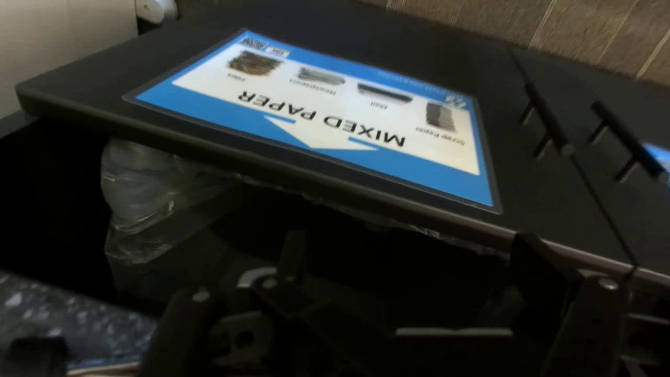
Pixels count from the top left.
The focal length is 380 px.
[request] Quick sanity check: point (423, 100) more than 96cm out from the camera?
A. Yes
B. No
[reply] B
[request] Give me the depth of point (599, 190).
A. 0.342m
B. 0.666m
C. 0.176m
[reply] A
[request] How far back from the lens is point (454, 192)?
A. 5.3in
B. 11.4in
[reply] B
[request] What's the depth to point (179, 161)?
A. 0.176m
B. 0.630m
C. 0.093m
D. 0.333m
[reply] D
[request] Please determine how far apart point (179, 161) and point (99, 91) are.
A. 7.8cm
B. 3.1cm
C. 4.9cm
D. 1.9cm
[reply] A
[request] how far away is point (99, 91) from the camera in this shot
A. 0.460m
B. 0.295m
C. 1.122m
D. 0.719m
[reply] B
